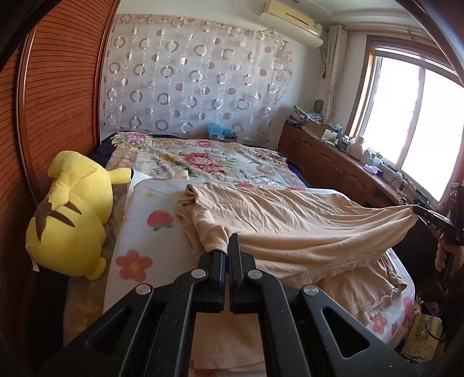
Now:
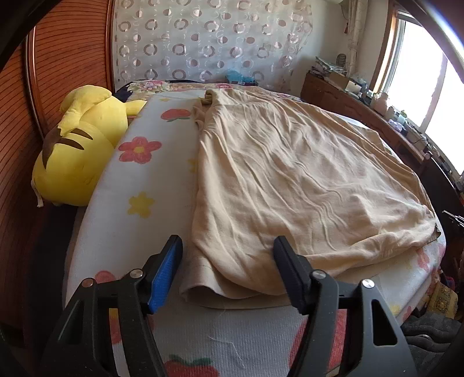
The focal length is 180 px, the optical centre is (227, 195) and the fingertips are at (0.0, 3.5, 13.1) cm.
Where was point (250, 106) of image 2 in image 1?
[227, 208]
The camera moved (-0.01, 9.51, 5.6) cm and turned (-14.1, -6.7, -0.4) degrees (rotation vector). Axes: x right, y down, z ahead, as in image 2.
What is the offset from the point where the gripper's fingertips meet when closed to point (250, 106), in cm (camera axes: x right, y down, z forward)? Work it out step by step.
Same point in image 1: (227, 208)
Lens distortion: too large to triangulate
Estimated depth ≈ 26.2 cm
Right of the camera ≈ 3.8 cm
Down from the camera ≈ -14.2 cm
Offset = (right, down, depth) - fingertips = (3.8, -14.2, 26.2) - (0.0, 3.5, 13.1) = (3.8, -17.7, 13.1) cm
Between the fingers? no
